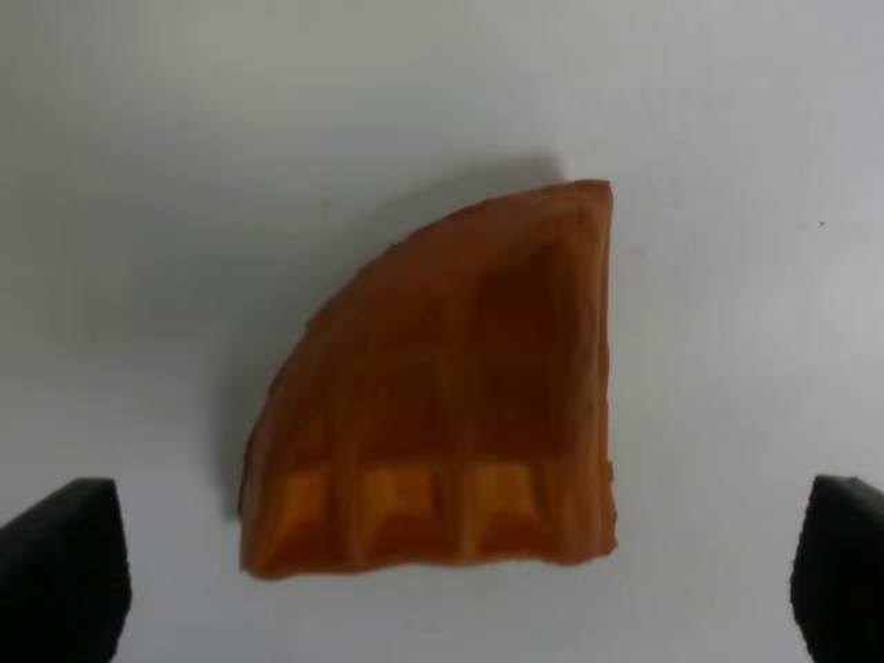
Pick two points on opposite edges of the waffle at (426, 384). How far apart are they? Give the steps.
Actual size ≈ 7.0 cm
Edges: (425, 227), (429, 563)
Size in the image = sqrt((429 - 425)^2 + (563 - 227)^2) = 336 px
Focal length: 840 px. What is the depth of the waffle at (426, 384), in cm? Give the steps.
Distance = focal length * actual size / size in the image = 840 * 7.0 / 336 = 17.5 cm
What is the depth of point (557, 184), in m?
0.18
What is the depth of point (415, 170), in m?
0.18
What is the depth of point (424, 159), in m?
0.18
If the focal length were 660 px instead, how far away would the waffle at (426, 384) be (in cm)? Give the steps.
Distance = focal length * actual size / size in the image = 660 * 7.0 / 336 = 13.8 cm
